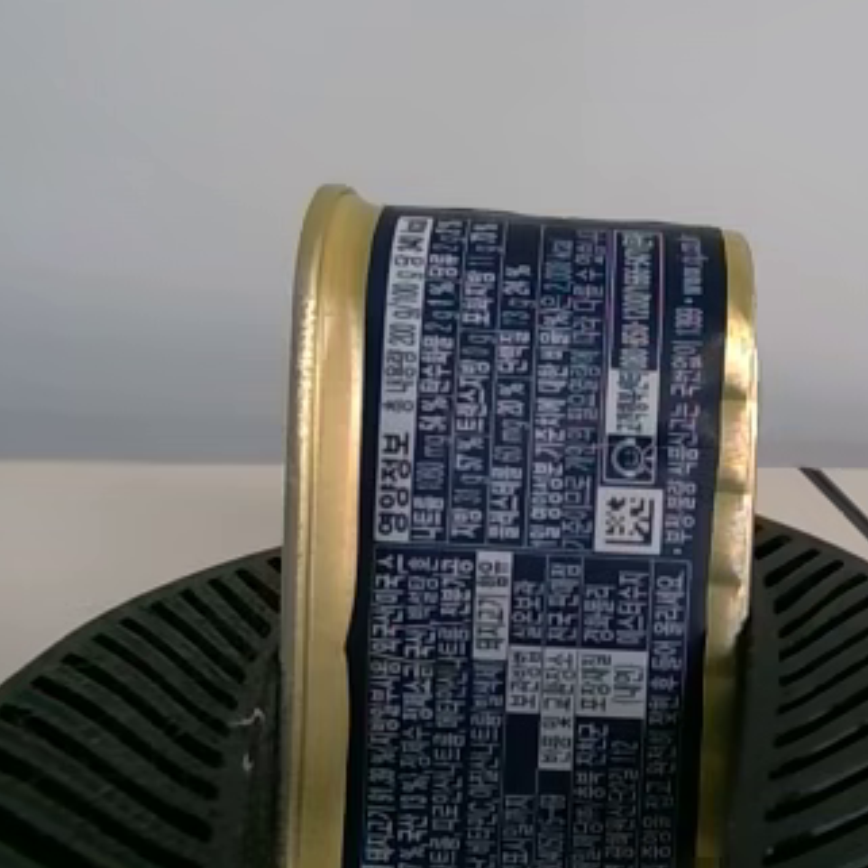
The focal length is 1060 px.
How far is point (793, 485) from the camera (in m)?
0.504
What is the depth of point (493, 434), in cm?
10.4
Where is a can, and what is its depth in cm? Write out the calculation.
Pixel: (525, 390)
Endpoints: (284, 598), (746, 617)
Apparent span = √((746 - 284)² + (617 - 598)²) = 462 px
Actual span ≈ 4.6 cm
Distance from the camera = focal length × actual span / apparent span = 1060 × 4.6 / 462 = 10.6 cm
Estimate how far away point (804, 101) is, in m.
0.426
